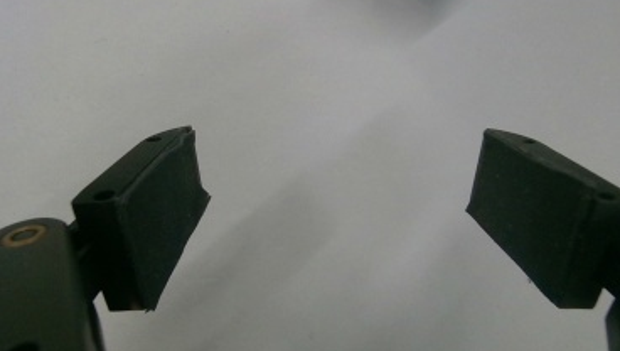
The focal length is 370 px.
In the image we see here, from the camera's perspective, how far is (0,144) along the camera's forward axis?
14.0cm

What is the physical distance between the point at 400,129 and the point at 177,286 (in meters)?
0.109

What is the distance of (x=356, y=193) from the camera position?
0.485 ft

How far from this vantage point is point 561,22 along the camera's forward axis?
0.190 metres

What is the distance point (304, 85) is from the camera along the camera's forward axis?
0.534ft

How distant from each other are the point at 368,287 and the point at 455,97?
0.316 ft

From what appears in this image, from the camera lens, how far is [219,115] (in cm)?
15.4

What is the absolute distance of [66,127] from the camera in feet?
0.477

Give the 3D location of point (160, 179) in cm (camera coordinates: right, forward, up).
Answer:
(-3.4, 8.3, -0.1)

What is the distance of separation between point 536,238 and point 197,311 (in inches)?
4.19

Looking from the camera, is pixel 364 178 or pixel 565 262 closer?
pixel 565 262

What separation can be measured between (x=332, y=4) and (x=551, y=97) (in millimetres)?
115

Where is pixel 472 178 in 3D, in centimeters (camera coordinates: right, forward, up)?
(7.0, 15.5, -0.1)

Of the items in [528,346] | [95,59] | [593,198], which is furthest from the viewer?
[95,59]

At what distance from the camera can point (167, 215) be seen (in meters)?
0.086

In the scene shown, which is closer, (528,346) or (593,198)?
(593,198)

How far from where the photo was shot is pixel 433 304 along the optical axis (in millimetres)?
136

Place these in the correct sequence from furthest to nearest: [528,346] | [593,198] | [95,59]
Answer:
1. [95,59]
2. [528,346]
3. [593,198]

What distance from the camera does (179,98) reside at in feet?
0.508

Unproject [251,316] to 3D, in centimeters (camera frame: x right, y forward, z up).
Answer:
(-2.0, 12.8, -5.0)

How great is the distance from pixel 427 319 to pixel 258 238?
0.070 m

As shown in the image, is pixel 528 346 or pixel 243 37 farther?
pixel 243 37

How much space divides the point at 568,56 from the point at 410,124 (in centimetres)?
9.8
